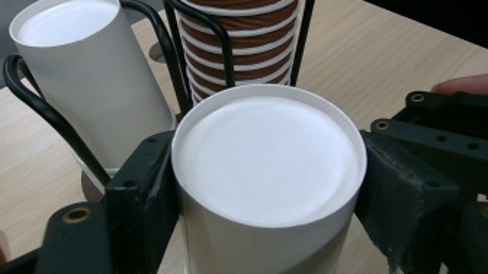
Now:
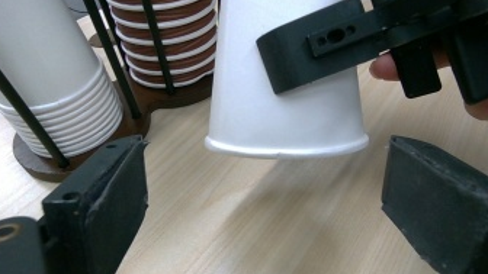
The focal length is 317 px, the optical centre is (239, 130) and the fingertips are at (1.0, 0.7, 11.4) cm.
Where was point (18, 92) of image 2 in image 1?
[97, 158]
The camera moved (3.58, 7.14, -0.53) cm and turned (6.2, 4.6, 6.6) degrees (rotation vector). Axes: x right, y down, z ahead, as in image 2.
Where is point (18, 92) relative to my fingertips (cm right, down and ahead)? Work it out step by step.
In image 1: (97, 158)
Lens distortion: small
Corrected for the turn = (97, 158) rotated by (-6.2, -4.6, -6.6) degrees = (69, 214)
Disparity in y = 214 - 92 = 122 px
Pixels from centre = 214 - 130 = 84 px
Depth = (focal length · move down - pixels from centre · move ahead) / disparity = (317 · 7.14 - 84 · (-0.53)) / 122 = (2263.38 - (-44.52)) / 122 = 2307.9 / 122 = 18.9 cm
Right of the camera ≈ -13.4 cm
Down from the camera ≈ -2.4 cm
Offset = (right, down, depth) - fingertips = (-13.4, -2.4, 18.9) - (1.0, 0.7, 11.4) = (-14.4, -3.1, 7.5) cm
Would closing now pinch that exact spot? no
